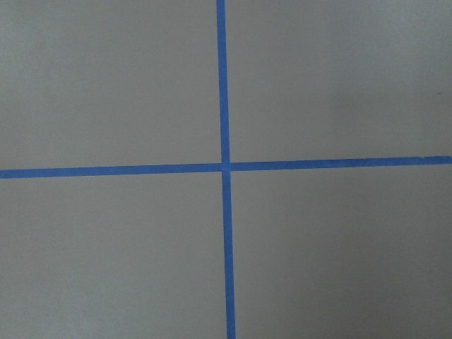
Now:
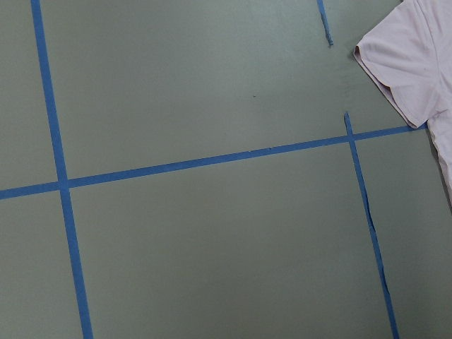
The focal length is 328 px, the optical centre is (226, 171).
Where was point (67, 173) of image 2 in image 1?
[230, 156]
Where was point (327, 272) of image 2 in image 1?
out of view
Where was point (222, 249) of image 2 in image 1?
[374, 260]
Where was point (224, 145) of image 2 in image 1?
[395, 146]
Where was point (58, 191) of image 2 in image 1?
[220, 173]
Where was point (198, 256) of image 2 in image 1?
[346, 262]
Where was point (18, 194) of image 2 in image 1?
[185, 170]
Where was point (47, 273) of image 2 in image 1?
[202, 249]
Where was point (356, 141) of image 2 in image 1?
out of view
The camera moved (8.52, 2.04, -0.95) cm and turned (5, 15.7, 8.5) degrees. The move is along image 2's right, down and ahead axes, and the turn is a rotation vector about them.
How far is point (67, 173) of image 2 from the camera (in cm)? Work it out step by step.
In image 1: (230, 156)
Lens distortion: small
With the camera's turn undone = (230, 156) rotated by (-5, -15.7, -8.5) degrees = (138, 191)
Shift in x = 138 - 67 = 71 px
Pixels from centre = 138 - 226 = -88 px
Depth = (focal length * move right - pixels from centre * move ahead) / shift = (328 * 8.52 - (-88) * (-0.95)) / 71 = (2794.56 - 83.6) / 71 = 2710.96 / 71 = 38.2 cm
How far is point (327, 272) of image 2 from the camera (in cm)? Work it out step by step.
In image 1: out of view, so can't triangulate
Depth ~ 45.9 cm
